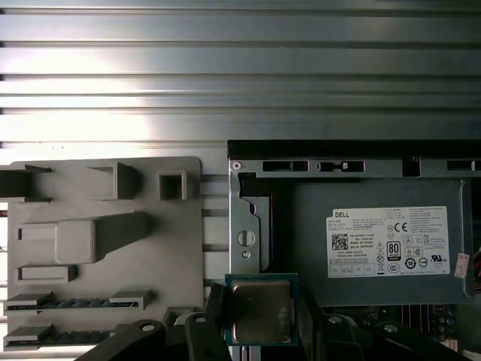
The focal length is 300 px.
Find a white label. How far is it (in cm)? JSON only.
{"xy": [373, 242], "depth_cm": 18.5}
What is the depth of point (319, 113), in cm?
34.6
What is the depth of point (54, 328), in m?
0.327
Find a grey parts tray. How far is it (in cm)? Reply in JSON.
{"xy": [89, 252], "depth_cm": 19.6}
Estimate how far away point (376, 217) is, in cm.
18.5
